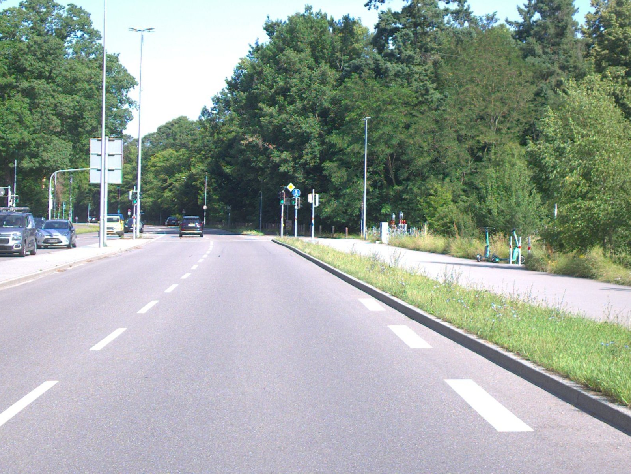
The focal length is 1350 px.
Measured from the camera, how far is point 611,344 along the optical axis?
1455 cm

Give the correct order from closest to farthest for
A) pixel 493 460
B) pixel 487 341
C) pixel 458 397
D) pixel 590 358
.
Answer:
1. pixel 493 460
2. pixel 458 397
3. pixel 590 358
4. pixel 487 341

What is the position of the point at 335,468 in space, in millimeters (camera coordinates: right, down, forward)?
(125, 1415, 8327)

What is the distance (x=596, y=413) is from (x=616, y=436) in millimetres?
1008

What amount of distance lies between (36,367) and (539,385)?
512 centimetres

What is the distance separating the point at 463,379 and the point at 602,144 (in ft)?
91.2

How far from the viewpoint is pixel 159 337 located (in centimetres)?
1711

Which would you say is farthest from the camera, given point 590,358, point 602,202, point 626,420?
point 602,202

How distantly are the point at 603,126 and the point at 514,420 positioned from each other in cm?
3029

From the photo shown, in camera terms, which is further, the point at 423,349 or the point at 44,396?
the point at 423,349

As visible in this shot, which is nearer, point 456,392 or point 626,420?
point 626,420

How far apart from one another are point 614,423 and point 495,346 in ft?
15.5

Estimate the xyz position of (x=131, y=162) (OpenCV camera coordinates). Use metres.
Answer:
(-8.77, -3.52, 64.22)

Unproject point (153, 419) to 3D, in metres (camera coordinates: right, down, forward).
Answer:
(-1.23, 1.37, 10.19)

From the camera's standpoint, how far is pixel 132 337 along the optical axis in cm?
1711

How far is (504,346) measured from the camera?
48.2 ft

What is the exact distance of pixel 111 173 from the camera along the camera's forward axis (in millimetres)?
64072

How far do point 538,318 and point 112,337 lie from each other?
5352 mm

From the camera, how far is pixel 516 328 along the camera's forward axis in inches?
603

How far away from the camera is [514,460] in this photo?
8508 millimetres

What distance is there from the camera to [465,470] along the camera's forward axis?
825 centimetres

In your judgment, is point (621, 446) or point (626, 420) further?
point (626, 420)

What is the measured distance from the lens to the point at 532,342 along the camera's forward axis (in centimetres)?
1374
